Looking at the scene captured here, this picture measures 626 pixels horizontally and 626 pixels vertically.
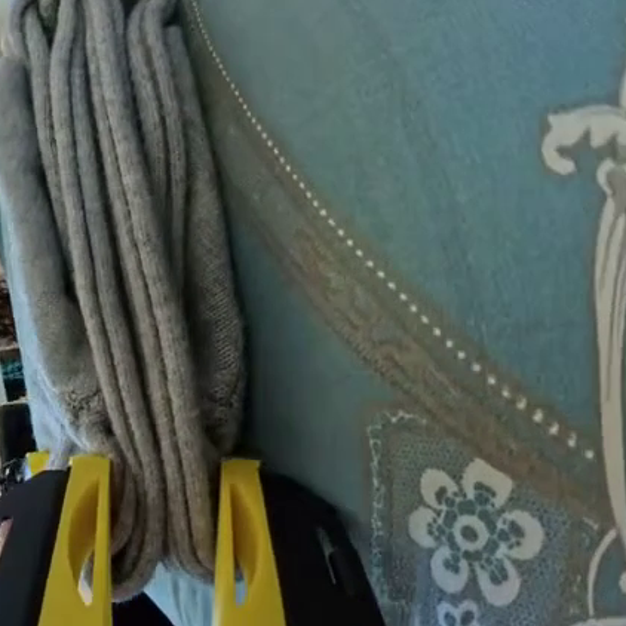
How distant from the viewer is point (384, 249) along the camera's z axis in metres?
0.129

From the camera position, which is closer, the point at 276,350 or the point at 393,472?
the point at 393,472

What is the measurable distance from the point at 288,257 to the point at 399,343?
0.055 metres

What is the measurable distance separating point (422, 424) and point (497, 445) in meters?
0.023

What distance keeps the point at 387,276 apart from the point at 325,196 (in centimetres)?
3.6

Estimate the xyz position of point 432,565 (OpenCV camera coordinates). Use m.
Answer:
(0.040, 0.068, 0.108)

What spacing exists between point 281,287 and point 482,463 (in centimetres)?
9.4

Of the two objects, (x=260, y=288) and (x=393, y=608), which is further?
(x=260, y=288)

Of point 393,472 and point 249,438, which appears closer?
point 393,472

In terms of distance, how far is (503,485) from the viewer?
0.098 m

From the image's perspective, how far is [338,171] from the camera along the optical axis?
0.140 metres

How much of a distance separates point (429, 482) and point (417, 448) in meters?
0.010

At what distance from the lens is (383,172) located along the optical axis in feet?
0.419

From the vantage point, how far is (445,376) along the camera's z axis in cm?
11.3

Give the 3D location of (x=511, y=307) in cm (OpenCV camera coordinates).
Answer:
(4.8, -0.4, 10.1)

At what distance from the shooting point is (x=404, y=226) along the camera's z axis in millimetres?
124

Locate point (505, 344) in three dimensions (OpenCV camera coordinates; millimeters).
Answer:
(47, 4, 102)

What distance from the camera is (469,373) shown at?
4.27 inches

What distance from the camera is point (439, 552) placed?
0.107m

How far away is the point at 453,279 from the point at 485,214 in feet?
0.062

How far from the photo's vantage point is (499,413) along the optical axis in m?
0.101
